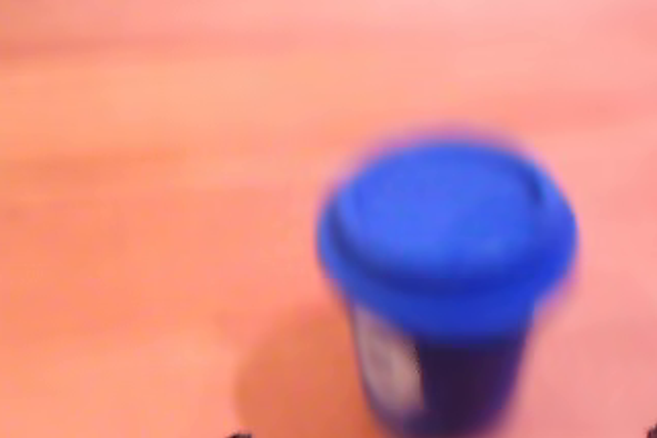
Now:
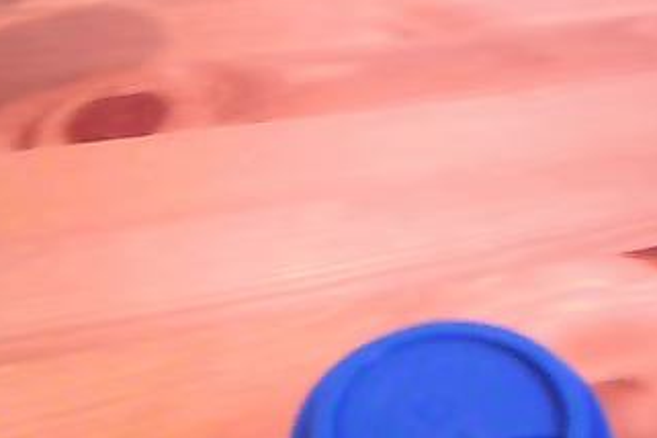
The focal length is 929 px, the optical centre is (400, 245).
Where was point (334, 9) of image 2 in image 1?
out of view
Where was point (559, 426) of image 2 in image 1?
on the gripper
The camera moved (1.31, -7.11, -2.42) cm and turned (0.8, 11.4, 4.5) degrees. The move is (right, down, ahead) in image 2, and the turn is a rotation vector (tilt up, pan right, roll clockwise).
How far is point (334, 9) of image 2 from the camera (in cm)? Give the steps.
Same point in image 1: out of view, so can't triangulate
Depth ≈ 39.3 cm
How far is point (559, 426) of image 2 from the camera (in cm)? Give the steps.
Same point in image 1: it moves with the camera, so can't triangulate
Depth ≈ 9.7 cm
